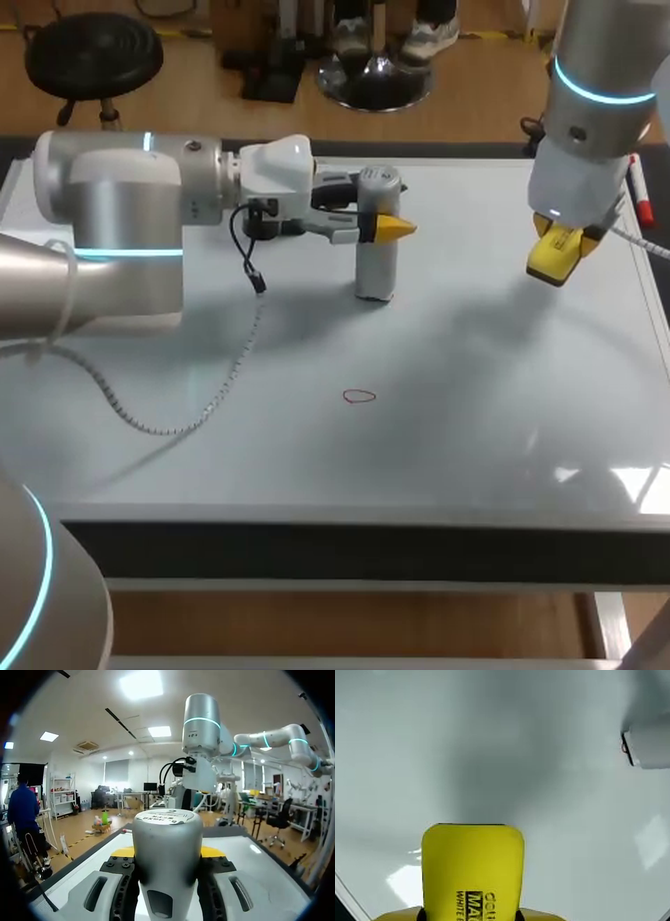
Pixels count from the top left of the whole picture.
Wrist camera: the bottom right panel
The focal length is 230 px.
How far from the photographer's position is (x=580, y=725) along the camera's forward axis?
216mm

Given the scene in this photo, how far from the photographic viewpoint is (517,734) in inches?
8.07

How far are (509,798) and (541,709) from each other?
0.296 feet

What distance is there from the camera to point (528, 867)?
0.212m

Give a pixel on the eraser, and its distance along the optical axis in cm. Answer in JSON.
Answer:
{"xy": [473, 873], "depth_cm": 10.6}

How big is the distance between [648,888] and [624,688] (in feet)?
0.814

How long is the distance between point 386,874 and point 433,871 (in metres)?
0.119

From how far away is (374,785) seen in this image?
18.4 cm

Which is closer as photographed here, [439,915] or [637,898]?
[439,915]

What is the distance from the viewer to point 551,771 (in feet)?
0.696

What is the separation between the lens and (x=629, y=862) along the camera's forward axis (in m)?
0.235

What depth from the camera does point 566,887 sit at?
221 millimetres

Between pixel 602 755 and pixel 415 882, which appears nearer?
pixel 415 882

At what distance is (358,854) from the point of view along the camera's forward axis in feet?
0.601

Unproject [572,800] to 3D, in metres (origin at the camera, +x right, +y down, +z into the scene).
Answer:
(0.068, 0.004, 0.217)

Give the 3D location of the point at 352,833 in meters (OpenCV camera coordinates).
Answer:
(-0.139, 0.034, 0.182)

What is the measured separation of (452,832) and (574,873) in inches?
6.44

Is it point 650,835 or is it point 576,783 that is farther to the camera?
point 650,835
